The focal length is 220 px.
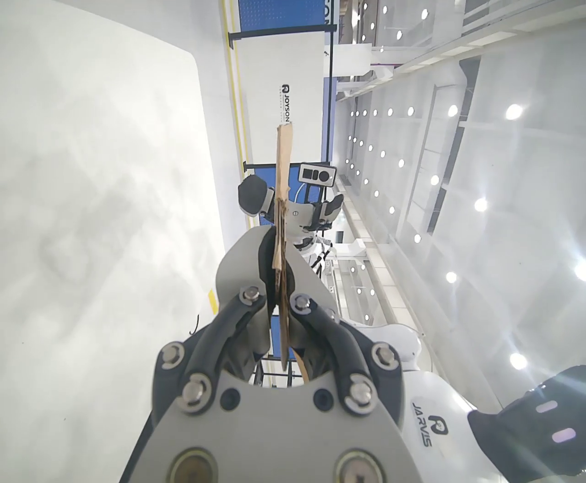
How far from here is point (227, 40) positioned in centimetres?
231.2

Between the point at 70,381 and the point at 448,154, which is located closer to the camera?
the point at 70,381

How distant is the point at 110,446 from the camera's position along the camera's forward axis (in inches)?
11.33

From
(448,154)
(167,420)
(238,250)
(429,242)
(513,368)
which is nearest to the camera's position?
(167,420)

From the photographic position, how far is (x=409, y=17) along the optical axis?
4.476m

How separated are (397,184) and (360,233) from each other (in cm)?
170.6

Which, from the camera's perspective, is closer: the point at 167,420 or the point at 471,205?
the point at 167,420

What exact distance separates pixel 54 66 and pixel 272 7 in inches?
121.08

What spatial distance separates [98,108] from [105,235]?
0.166 meters

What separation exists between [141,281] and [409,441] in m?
0.528

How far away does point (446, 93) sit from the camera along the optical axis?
4.192 meters

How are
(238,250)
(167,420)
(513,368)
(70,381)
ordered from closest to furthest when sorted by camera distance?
(167,420), (238,250), (70,381), (513,368)

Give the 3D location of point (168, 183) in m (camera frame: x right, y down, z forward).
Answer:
(-0.223, -0.124, 0.431)

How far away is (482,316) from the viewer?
11.645 feet

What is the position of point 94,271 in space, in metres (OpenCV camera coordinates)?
(-0.242, 0.033, 0.274)

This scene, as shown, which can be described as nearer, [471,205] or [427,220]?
[471,205]

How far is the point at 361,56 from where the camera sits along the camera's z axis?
410.2cm

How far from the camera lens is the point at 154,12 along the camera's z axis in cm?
115.2

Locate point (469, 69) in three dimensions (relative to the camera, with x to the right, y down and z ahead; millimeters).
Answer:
(3517, -3275, 3682)

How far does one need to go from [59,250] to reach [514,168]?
4.898 m

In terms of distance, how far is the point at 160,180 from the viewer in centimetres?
40.8

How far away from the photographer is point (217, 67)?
2077mm

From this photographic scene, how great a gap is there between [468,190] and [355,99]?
4.807 metres
